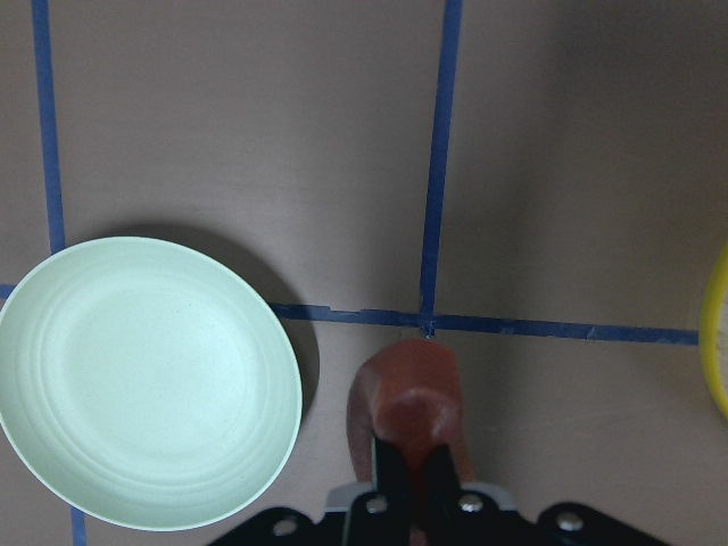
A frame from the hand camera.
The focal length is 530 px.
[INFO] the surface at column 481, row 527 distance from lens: 10.7cm
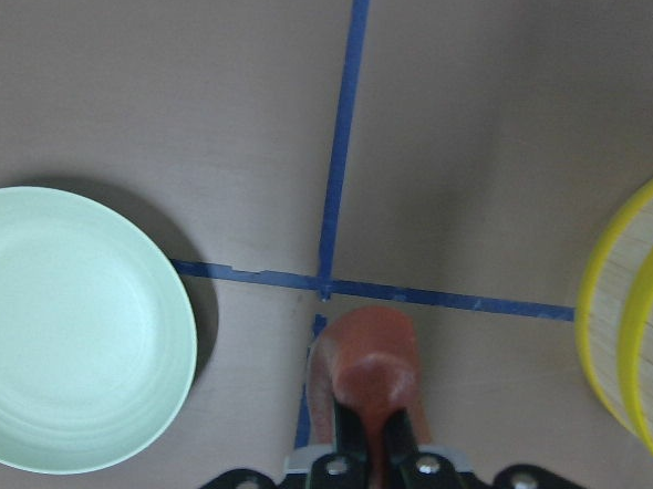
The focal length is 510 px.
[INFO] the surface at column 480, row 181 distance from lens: 33.8cm
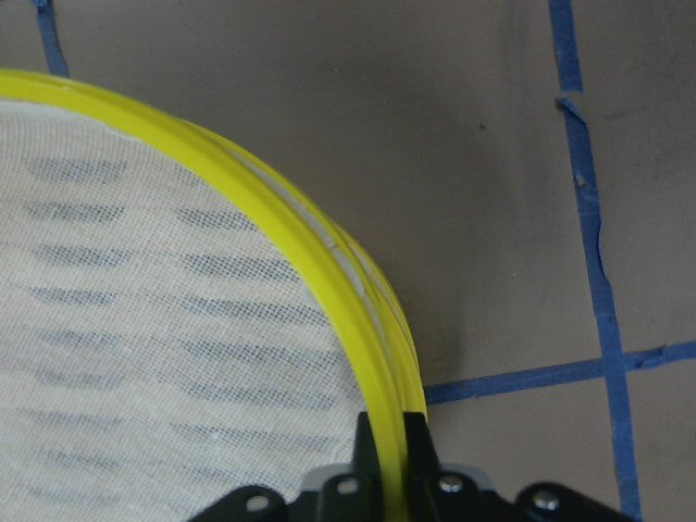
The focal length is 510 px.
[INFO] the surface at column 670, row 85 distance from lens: 23.2cm
